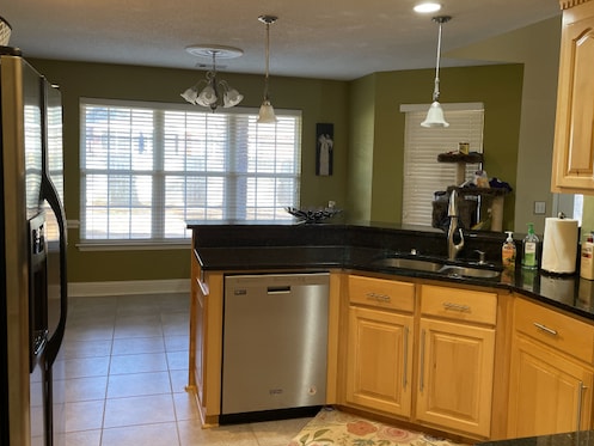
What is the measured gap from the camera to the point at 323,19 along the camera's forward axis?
346 centimetres

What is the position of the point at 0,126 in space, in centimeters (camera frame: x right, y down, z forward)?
(-79, -26, 140)

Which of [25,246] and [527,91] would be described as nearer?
[25,246]

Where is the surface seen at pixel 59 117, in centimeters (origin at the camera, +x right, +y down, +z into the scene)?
(-85, -38, 189)

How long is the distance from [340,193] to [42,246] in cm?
486

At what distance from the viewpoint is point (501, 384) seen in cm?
263

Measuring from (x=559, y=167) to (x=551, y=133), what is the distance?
233cm

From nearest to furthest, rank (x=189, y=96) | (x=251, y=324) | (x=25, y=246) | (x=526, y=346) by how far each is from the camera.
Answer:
(x=25, y=246), (x=526, y=346), (x=251, y=324), (x=189, y=96)

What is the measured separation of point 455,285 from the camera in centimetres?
270

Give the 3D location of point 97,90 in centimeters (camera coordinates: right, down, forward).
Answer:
(-205, -136, 538)

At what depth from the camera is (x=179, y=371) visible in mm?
3729

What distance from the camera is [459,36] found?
3.78 meters

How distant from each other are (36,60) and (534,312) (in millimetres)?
4993

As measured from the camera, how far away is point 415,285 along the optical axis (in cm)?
282

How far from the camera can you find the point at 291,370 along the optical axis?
3.00 meters

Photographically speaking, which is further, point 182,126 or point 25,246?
point 182,126

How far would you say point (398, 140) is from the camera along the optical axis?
544cm

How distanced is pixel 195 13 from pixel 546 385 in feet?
9.50

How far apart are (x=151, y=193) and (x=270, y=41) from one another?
7.74ft

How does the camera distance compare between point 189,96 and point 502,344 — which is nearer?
point 502,344

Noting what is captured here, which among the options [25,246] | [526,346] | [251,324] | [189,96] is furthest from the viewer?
[189,96]

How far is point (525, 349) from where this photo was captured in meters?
2.47

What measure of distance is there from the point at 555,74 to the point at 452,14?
1.90m
